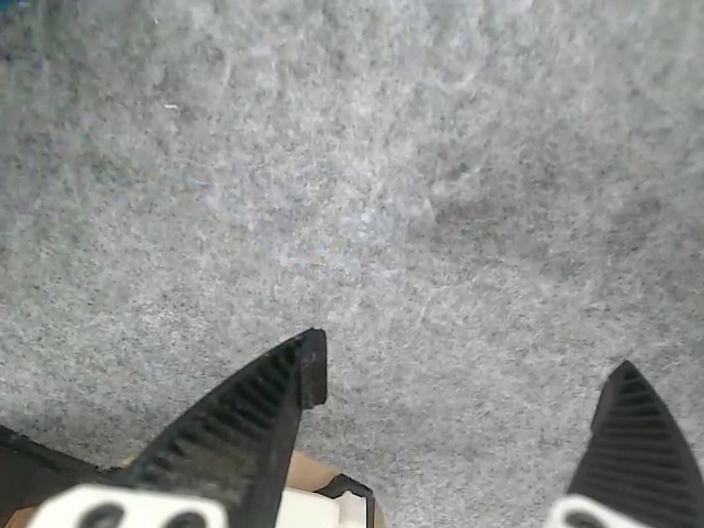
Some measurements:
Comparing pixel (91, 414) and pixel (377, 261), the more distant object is pixel (91, 414).
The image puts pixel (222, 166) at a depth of 0.155 m.
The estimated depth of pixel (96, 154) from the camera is 0.153 m.
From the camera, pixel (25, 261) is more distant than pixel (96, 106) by 0.023 m.
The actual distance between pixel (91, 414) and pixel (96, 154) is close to 0.109 m.
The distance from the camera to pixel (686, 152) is 0.151 m.
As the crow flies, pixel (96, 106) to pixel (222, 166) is 0.039 m.
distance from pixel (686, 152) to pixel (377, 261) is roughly 0.101 m
